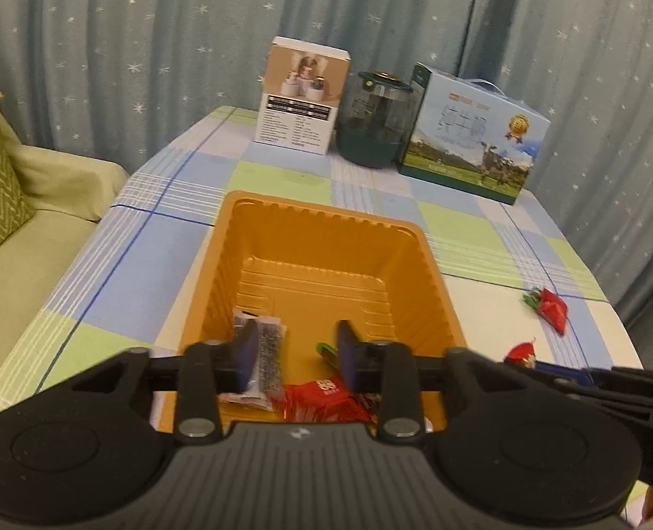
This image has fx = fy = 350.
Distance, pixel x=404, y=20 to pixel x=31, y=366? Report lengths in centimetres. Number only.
87.0
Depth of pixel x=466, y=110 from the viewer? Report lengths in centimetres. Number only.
55.1
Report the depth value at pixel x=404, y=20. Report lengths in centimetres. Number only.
62.8
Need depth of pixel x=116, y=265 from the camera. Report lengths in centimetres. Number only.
31.6
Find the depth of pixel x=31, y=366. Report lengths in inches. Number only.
8.2
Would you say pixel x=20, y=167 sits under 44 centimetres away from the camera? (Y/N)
N.
